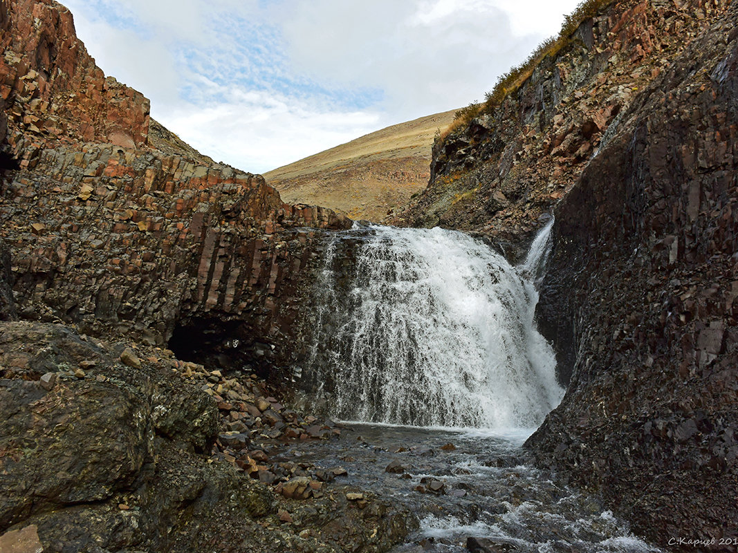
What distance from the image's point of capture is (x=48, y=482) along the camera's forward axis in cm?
361

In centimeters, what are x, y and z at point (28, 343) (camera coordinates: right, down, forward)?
(-307, 61, 434)

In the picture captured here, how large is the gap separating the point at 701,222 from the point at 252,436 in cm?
977

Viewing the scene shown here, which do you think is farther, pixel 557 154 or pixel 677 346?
pixel 557 154

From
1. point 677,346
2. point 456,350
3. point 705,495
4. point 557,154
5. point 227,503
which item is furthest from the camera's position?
point 557,154

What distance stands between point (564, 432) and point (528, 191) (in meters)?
16.0

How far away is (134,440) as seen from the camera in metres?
4.23

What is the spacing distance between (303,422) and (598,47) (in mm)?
22143

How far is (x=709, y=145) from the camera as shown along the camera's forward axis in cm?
776

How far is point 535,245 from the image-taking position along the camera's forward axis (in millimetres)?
19491

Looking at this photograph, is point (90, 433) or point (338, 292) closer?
point (90, 433)

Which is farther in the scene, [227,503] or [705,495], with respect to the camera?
[705,495]

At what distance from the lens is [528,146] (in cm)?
2495

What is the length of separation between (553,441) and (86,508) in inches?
295

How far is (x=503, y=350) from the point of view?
52.7 ft

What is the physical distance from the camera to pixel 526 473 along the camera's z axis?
27.7 ft

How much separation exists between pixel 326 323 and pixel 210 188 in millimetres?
5960

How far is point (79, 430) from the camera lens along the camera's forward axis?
12.8ft

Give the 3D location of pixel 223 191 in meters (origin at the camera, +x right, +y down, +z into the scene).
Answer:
(-4.90, -2.88, 16.22)

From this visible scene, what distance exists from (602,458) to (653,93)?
848 centimetres

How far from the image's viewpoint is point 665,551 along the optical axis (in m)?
5.69

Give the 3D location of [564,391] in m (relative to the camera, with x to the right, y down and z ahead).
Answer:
(5.40, 3.19, 13.28)

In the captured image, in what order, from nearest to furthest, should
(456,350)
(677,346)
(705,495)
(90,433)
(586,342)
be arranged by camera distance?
(90,433), (705,495), (677,346), (586,342), (456,350)
